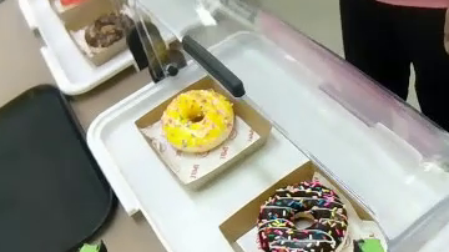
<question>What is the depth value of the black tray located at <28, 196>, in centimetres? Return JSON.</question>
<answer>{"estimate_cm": 57.7}</answer>
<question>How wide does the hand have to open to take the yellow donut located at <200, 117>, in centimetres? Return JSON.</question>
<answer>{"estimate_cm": 9.4}</answer>
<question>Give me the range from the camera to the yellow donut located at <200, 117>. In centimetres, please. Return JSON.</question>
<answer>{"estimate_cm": 59.7}</answer>
